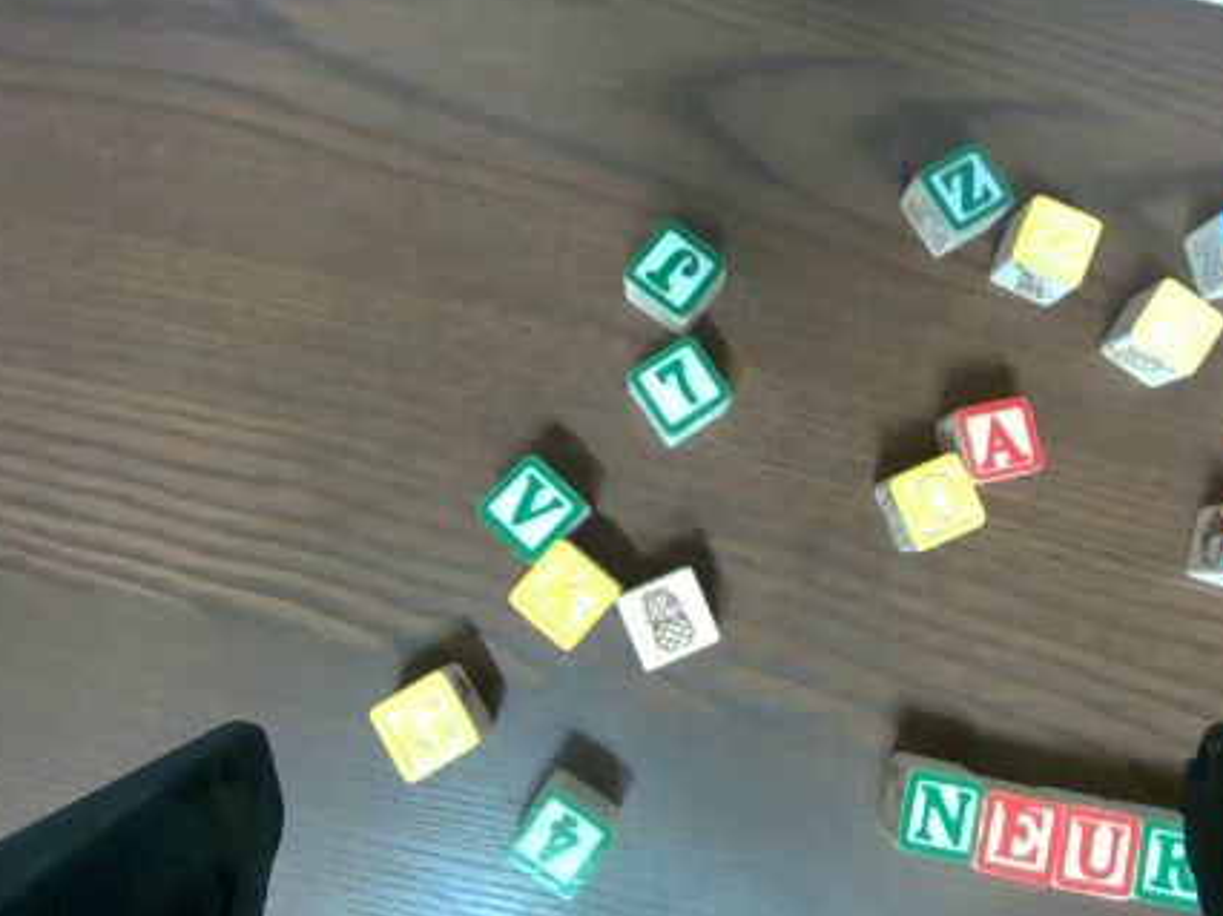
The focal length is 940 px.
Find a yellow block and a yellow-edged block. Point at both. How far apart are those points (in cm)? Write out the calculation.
Yellow block: pixel (564, 592), depth ≈ 34.3 cm
Yellow-edged block: pixel (432, 719), depth ≈ 33.5 cm
Gap across the image ≈ 6.4 cm
Depth gap = 34.3 − 33.5 = 0.8 cm
Total distance = √(gap across the image² + depth gap²) = √(6.4² + 0.8²) = 6.4 cm
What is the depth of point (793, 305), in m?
0.394
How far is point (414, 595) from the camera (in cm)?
36.9
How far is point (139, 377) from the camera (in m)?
0.374
